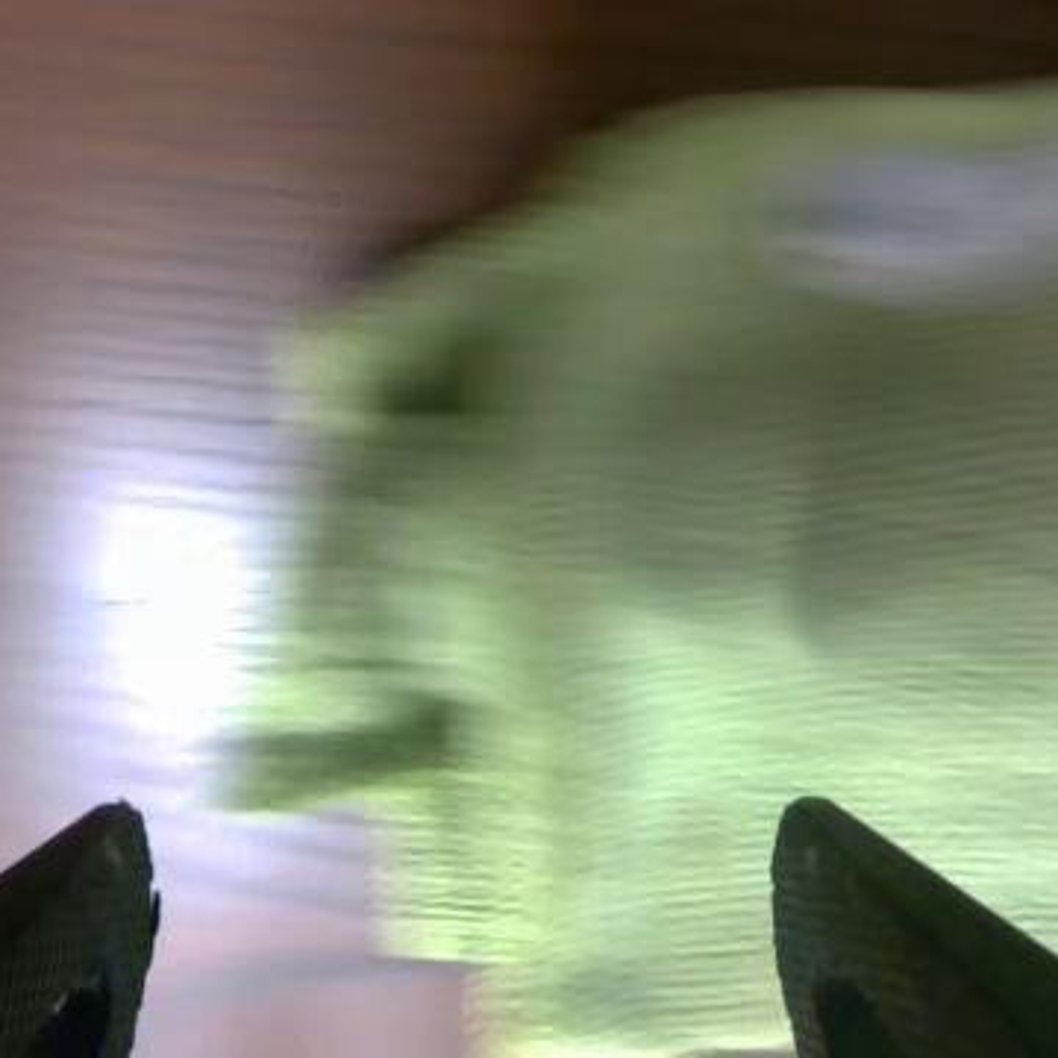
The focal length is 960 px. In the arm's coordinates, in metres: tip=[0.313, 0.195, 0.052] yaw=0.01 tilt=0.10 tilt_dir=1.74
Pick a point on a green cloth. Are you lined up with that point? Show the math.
Green cloth: pixel (853, 442)
Spot straight below the gripper: (457, 611)
Error right in the picture ~ 0.059 m
Error up in the picture ~ 0.029 m
Picture right, in the arm's axes = (cos(yaw), sin(yaw)) = (cos(0.01), sin(0.01)) = (1.000, 0.010)
Picture up, in the arm's axes = (-sin(yaw), cos(yaw)) = (-0.010, 1.000)
Move = error right * picture right + error up * picture up = 0.059 * (1.000, 0.010) + 0.029 * (-0.010, 1.000) = (0.059, 0.030) m
Target = tip + move = (0.313, 0.195) + (0.059, 0.030) = (0.372, 0.225) m
Distance to move = sqrt(0.059**2 + 0.030**2) = 0.066 m
Lined up (within 0.02 m)? 0.066 >= 0.02, so no
